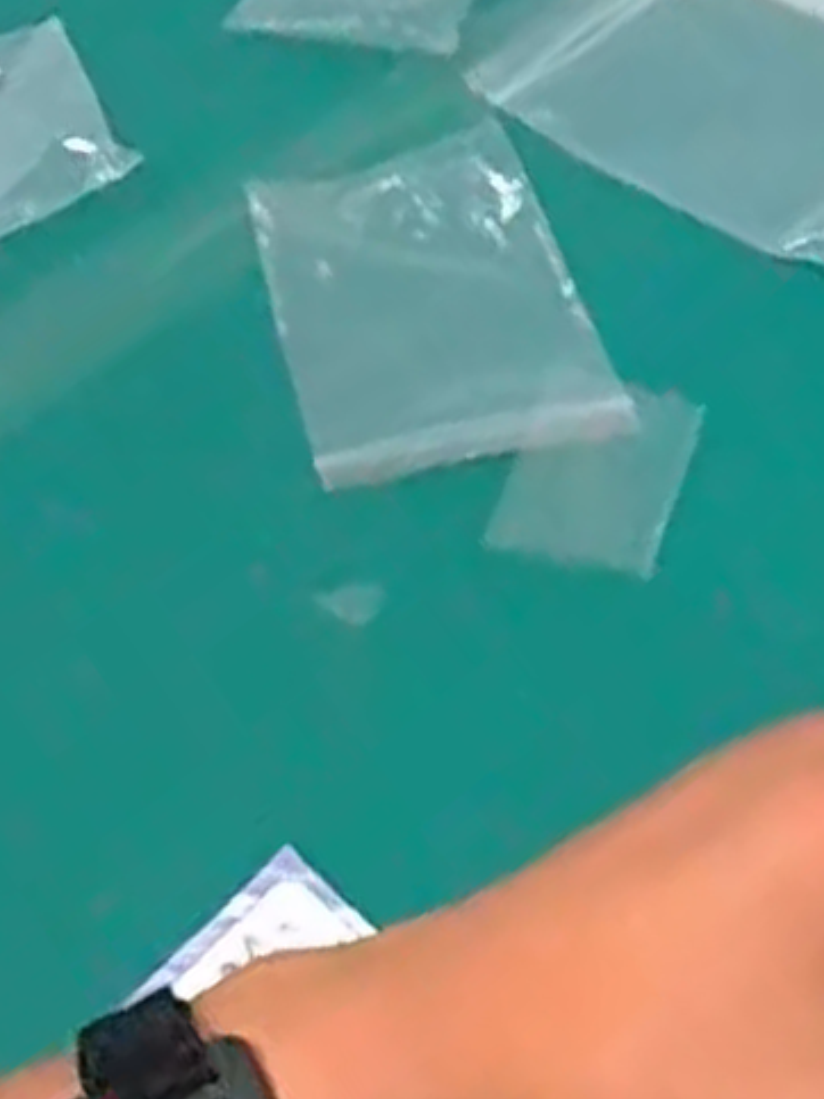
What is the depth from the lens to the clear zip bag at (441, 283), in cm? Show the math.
Edge pixels: (402, 152), (483, 458)
True size parallel to the image plane ≈ 9.4 cm
Apparent size = sqrt((483 - 402)^2 + (458 - 152)^2) = 317 px
Focal length ≈ 1640 px
Distance from the camera = focal length * true size / apparent size = 1640 * 9.4 / 317 = 48.6 cm
